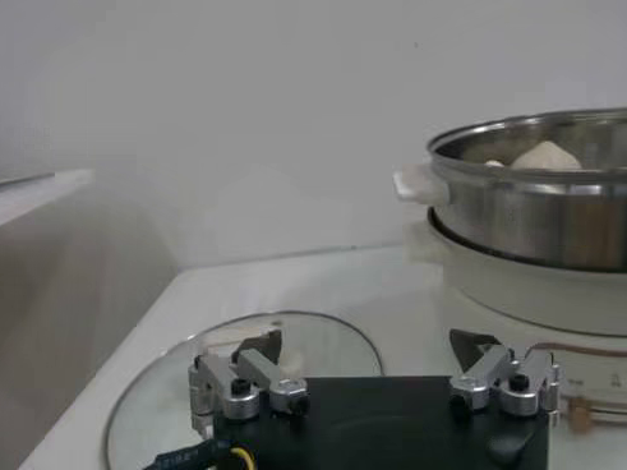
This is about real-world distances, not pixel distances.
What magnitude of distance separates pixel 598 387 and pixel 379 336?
23.8cm

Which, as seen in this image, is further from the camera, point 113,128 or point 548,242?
point 113,128

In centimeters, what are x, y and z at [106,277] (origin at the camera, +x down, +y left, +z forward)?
(7.8, 37.5, 79.1)

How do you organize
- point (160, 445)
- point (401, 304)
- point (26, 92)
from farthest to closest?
point (26, 92)
point (401, 304)
point (160, 445)

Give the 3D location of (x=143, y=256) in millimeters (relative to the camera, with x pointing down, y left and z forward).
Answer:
(38, 301, 772)

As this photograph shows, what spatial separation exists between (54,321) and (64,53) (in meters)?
0.483

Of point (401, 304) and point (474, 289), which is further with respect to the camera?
point (401, 304)

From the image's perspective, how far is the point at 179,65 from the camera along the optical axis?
2.144 feet

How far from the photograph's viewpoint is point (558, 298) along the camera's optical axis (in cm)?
30.1

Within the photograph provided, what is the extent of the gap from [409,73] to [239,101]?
267 millimetres

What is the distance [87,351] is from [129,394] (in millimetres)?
452

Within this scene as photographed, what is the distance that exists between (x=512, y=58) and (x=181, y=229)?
0.607m

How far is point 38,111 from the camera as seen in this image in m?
0.691

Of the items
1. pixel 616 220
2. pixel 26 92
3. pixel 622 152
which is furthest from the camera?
pixel 26 92

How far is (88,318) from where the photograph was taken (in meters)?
0.823

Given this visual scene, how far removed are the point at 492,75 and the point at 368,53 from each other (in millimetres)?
195

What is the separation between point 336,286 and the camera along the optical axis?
631 mm

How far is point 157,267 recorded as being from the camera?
0.779 m

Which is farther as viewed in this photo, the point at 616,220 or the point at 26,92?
the point at 26,92

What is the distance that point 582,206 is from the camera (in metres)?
0.266

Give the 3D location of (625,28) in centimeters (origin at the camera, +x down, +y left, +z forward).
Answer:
(-31.1, -47.0, 59.6)

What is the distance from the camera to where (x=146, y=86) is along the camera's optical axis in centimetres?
66.8

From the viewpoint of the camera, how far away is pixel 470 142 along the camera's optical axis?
0.470 m
